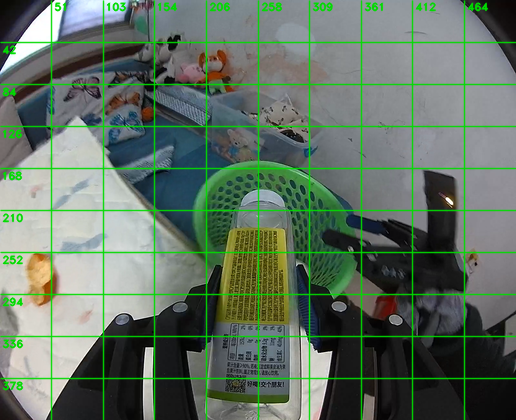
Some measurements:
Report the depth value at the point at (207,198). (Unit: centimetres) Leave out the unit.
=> 28.2
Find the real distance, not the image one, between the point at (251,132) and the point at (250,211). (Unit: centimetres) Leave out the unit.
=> 62.8
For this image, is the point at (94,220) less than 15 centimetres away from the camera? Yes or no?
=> No
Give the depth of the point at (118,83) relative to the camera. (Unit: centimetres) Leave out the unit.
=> 66.0
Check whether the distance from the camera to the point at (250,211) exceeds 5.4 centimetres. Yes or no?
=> Yes
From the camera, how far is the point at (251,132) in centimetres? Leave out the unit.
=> 67.8
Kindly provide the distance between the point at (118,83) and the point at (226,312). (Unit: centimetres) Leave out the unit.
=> 119.1
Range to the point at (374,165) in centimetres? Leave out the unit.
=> 75.4
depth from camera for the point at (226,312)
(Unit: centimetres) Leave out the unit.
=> 8.4
